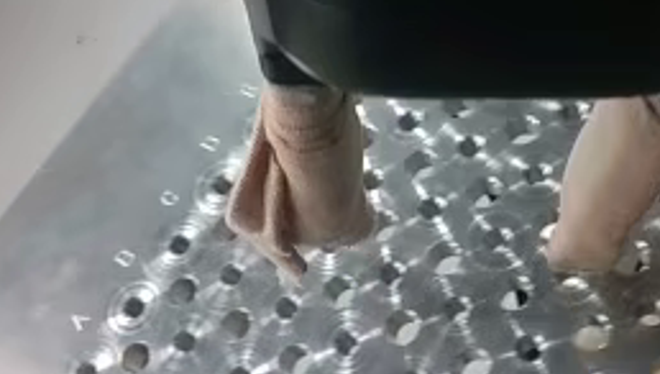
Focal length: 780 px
(1) Based on this photo, what's the distance between point (75,265) and point (469,270)? Answer in metres. Answer in JSON.
Solution: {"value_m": 0.116}
(2) How much farther away does point (234,172) sit than point (349,349)? Answer in metres. Answer in JSON.
Solution: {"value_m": 0.036}
(3) Does point (333,339) appear closer to the camera than point (154,85) in this picture? Answer in JSON.
Solution: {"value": true}
